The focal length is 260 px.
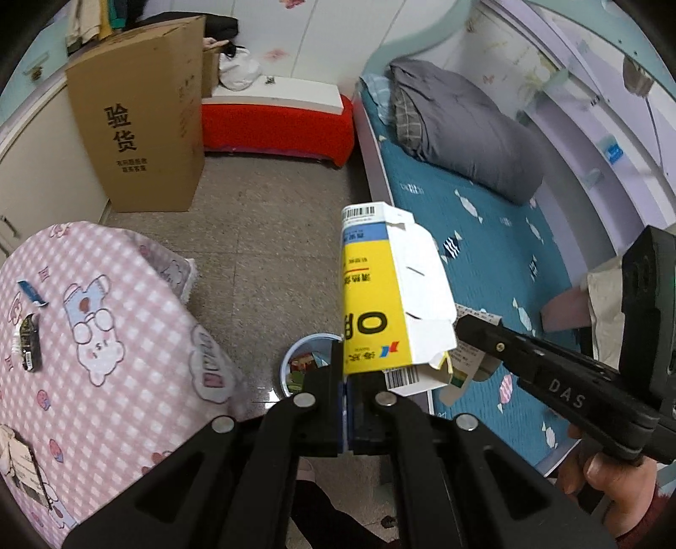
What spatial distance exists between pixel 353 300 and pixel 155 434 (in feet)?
0.821

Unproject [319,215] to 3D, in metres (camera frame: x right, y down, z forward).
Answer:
(-0.102, -0.327, 1.234)

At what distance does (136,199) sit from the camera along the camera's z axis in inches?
34.01

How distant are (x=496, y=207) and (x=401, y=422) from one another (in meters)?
1.284

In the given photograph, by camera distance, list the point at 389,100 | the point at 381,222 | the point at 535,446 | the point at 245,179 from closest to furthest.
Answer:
the point at 381,222 → the point at 535,446 → the point at 389,100 → the point at 245,179

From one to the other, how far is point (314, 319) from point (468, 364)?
89.4cm

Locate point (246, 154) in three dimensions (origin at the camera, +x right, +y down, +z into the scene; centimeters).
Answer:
(-52.5, -71.2, 125.8)

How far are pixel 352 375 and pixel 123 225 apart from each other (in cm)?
133.0

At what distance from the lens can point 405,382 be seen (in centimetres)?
10.6

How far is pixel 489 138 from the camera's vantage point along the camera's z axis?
0.843 m

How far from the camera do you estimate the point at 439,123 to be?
2.674 feet

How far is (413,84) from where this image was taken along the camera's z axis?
88.7 centimetres

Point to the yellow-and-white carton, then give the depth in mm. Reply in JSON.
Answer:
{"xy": [380, 304], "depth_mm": 104}

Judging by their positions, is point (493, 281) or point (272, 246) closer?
point (493, 281)

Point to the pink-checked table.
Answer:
[105, 338]

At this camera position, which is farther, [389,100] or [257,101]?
[389,100]

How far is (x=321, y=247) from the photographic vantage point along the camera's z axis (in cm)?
116.1

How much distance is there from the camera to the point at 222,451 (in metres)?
0.054

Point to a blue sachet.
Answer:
[31, 293]

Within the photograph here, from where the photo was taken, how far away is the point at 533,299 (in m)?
0.863
